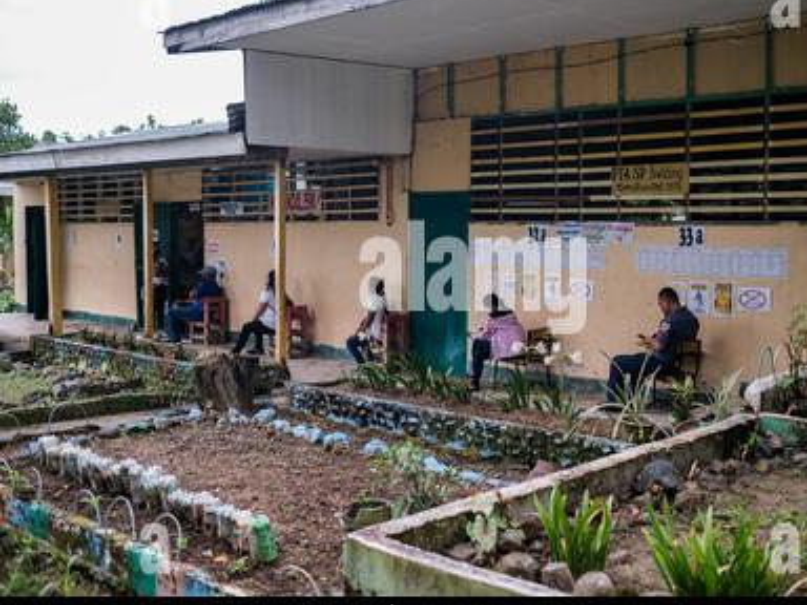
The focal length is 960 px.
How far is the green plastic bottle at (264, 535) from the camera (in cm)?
499.2
